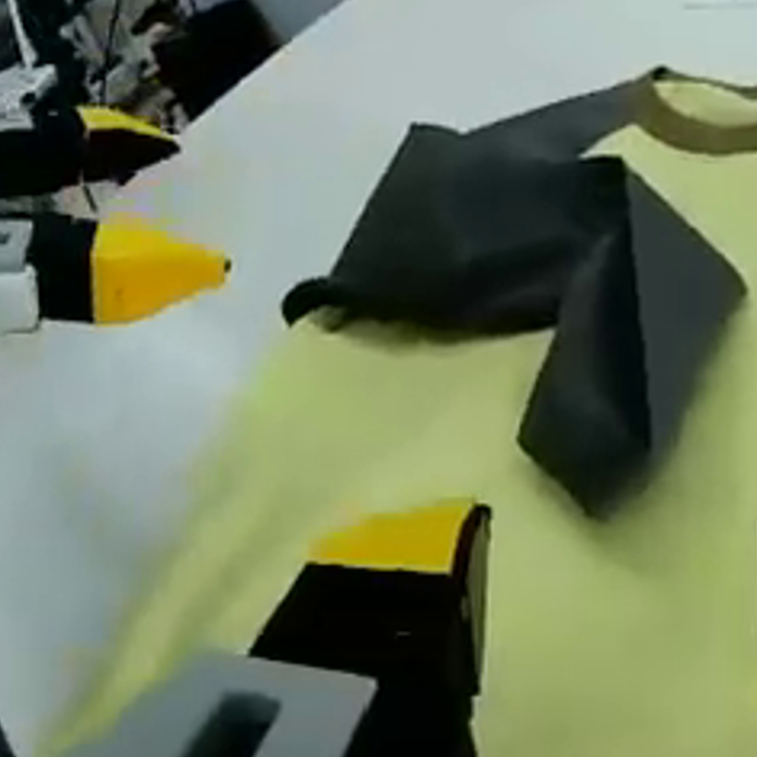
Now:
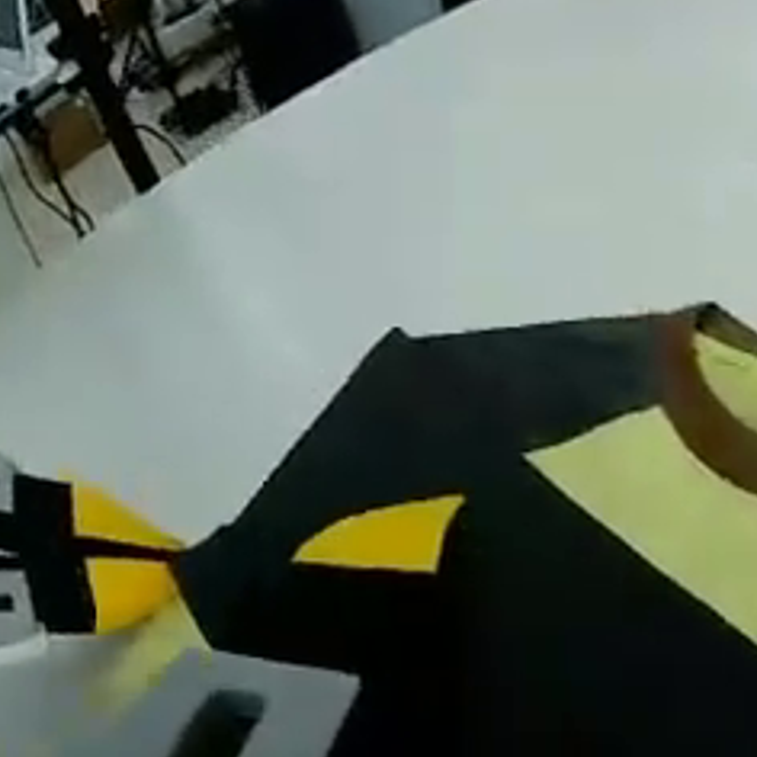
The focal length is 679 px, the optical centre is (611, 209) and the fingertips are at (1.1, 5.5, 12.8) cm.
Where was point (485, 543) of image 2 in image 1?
[507, 237]
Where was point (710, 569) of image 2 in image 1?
[683, 197]
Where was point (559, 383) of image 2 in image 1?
[561, 125]
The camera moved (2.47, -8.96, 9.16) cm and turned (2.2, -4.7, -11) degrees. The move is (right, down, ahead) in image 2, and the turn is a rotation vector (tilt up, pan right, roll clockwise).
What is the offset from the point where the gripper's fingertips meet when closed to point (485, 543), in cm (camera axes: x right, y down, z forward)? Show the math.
In image 1: (507, 237)
Lens distortion: too large to triangulate
Depth: about 19.1 cm
Right of the camera: about -3.9 cm
Down from the camera: about 10.4 cm
From the fingertips = (right, down, depth) - fingertips = (-3.9, 10.4, 19.1) - (1.1, 5.5, 12.8) = (-5.0, 4.9, 6.3) cm
Between the fingers? no
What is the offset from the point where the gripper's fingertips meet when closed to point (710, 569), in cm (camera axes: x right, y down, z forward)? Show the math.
In image 1: (683, 197)
Lens distortion: too large to triangulate
Depth: about 17.6 cm
Right of the camera: about 2.9 cm
Down from the camera: about 10.5 cm
From the fingertips = (right, down, depth) - fingertips = (2.9, 10.5, 17.6) - (1.1, 5.5, 12.8) = (1.8, 5.0, 4.8) cm
Between the fingers? no
